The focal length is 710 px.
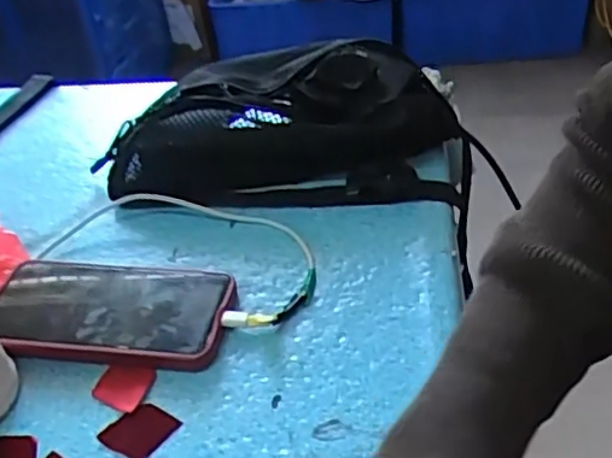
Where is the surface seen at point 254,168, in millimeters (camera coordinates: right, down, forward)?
(-41, -48, 567)

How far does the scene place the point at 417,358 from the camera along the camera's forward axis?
1.416 ft

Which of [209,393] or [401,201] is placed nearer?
[209,393]

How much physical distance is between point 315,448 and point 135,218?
0.813ft

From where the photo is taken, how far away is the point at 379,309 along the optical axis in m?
0.461

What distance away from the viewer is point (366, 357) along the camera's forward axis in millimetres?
436

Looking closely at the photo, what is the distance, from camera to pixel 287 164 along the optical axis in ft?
1.861

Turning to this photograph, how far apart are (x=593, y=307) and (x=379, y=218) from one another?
0.692ft

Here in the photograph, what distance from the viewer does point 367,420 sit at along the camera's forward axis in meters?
0.403

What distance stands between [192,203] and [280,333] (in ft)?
0.468

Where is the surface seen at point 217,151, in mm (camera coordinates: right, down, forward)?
(-69, -61, 561)

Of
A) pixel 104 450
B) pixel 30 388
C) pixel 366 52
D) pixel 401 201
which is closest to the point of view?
pixel 104 450

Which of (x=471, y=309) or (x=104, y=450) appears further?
(x=104, y=450)

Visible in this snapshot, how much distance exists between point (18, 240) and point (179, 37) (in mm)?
1839

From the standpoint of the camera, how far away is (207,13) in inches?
84.13

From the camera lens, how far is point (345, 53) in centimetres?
58.8

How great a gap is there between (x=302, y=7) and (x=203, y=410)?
1.829 metres

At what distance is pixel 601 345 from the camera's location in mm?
360

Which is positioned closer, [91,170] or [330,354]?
[330,354]

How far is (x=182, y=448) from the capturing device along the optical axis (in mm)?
401

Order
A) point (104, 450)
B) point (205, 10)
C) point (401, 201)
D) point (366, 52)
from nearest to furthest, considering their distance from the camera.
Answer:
1. point (104, 450)
2. point (401, 201)
3. point (366, 52)
4. point (205, 10)

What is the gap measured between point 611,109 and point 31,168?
480 mm

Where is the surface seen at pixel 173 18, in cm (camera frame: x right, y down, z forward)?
(-40.8, -64.9, 220.9)
